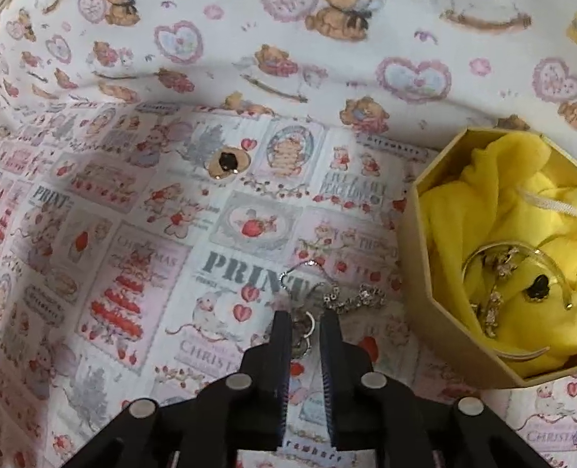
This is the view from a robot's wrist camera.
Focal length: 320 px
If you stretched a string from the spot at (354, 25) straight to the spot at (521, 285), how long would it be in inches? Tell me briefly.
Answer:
Looks like 5.5 inches.
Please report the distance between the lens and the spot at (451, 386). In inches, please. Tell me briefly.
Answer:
About 4.5 inches from the camera.
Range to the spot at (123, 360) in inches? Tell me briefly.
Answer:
Approximately 5.4 inches.
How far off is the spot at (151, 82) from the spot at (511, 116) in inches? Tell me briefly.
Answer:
9.1 inches or so.
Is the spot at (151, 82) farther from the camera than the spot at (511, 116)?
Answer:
Yes.
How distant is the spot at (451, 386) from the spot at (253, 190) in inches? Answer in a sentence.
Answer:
That's roughly 5.6 inches.
